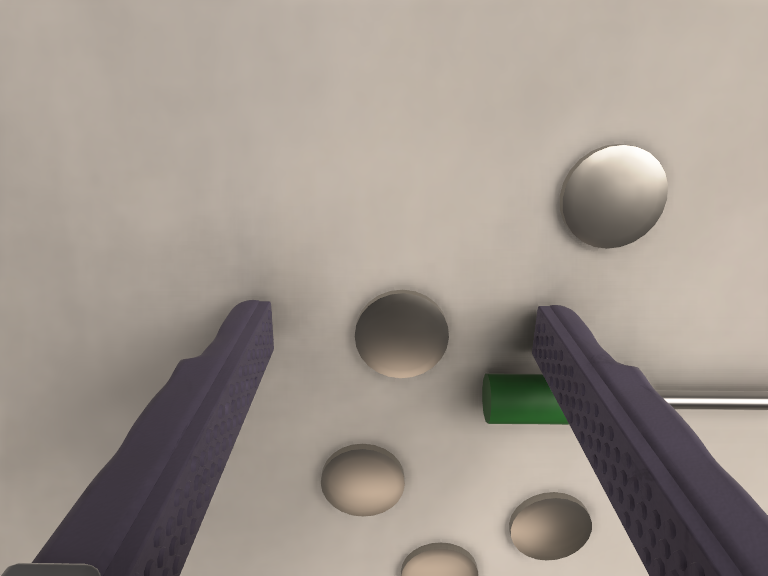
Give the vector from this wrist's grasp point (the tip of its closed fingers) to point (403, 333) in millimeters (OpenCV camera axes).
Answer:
(0, 2, 3)

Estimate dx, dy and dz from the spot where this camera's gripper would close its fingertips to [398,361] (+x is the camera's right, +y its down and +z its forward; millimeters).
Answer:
(-1, 11, 7)

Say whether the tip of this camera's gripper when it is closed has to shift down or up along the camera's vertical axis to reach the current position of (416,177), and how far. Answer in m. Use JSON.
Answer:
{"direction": "up", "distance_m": 0.044}

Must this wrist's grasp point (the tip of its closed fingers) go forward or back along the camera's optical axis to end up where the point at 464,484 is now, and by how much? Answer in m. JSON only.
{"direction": "forward", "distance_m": 0.029}

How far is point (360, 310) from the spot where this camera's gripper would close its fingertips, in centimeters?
1.5

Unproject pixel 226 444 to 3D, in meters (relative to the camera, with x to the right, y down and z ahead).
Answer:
(-0.034, 0.034, 0.117)

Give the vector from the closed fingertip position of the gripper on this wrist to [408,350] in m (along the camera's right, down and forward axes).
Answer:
(0.002, 0.008, 0.005)

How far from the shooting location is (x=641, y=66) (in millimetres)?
146

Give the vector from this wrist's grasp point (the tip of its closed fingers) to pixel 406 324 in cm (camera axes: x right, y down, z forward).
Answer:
(0.1, -0.1, 0.2)

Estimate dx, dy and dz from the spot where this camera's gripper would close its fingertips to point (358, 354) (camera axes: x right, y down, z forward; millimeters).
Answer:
(-15, 10, 10)

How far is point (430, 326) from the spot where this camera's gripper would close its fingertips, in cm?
0.9

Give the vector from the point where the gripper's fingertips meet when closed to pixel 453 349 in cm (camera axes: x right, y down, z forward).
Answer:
(1.7, 0.8, 0.9)

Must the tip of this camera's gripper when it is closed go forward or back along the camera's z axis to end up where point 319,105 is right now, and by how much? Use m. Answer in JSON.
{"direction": "back", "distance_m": 0.018}

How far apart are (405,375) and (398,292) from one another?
29mm

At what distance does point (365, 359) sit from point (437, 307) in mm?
29

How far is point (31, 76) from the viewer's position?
0.483 feet

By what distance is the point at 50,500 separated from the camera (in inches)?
7.87

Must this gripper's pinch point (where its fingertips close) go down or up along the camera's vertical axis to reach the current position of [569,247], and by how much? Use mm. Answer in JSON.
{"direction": "up", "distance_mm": 25}

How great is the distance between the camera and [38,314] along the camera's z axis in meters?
0.173

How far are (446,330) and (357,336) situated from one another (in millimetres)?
28
